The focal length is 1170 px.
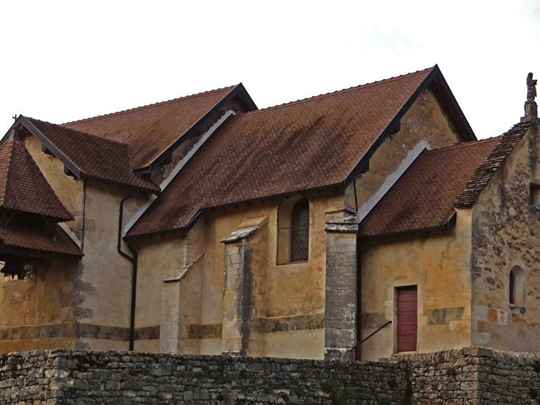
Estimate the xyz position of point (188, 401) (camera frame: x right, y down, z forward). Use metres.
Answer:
(-1.51, 3.71, 21.71)

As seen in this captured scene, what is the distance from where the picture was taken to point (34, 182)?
38834 mm

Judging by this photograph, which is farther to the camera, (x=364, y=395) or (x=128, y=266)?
(x=128, y=266)

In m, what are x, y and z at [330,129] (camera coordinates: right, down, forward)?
(1.96, -2.39, 38.20)

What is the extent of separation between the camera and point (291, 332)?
114 feet

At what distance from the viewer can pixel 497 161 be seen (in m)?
33.8

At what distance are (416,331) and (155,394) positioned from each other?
525 inches

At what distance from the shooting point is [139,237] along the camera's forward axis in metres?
39.0

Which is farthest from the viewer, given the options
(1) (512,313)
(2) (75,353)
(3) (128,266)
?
(3) (128,266)

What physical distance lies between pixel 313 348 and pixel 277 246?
12.0ft

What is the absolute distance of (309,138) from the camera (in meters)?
38.3

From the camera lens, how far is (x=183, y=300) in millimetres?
36926

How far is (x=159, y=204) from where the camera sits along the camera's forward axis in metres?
40.0

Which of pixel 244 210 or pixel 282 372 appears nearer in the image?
pixel 282 372

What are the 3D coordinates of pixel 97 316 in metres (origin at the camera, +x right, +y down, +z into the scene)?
(-5.63, 3.71, 38.00)

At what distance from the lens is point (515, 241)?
34.1m

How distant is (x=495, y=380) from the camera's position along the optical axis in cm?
2327

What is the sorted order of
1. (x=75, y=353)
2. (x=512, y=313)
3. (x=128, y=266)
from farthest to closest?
1. (x=128, y=266)
2. (x=512, y=313)
3. (x=75, y=353)

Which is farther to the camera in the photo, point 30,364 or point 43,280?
point 43,280

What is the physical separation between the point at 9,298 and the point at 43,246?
386 centimetres

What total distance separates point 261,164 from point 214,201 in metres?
2.05

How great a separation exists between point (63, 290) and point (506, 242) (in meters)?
14.3

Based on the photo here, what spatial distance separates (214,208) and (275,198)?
255 centimetres
